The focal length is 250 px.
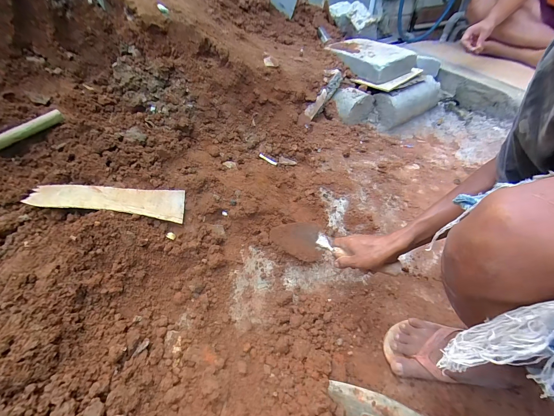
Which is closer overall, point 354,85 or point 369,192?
point 369,192

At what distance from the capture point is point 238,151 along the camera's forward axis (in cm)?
84.4

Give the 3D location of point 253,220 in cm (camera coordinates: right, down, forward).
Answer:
(-6.3, 3.3, 67.7)

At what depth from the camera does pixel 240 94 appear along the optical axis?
0.871 metres

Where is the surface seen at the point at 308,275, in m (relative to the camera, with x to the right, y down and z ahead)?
(0.076, 0.163, 0.604)

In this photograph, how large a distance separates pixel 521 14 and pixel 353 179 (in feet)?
3.271

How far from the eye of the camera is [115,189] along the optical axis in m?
0.607

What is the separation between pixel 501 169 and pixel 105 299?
71.1 cm

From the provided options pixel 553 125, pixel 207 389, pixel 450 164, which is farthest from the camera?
pixel 450 164

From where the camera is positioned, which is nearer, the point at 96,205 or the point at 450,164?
the point at 96,205

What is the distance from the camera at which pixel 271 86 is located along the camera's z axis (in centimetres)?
88.0

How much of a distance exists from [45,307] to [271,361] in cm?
41.1

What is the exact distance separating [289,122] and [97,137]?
593 millimetres

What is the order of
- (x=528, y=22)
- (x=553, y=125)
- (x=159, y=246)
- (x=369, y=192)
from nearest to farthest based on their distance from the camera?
(x=553, y=125) < (x=159, y=246) < (x=369, y=192) < (x=528, y=22)

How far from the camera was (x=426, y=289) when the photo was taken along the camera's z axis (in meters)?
0.572

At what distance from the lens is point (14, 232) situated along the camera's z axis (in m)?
0.528

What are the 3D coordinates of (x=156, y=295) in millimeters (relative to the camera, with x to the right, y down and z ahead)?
(-262, 190, 544)

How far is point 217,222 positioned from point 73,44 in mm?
797

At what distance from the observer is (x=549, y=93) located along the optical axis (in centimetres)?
20.3

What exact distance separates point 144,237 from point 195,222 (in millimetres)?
124

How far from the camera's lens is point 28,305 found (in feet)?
1.399

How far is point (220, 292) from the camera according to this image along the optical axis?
1.848 feet
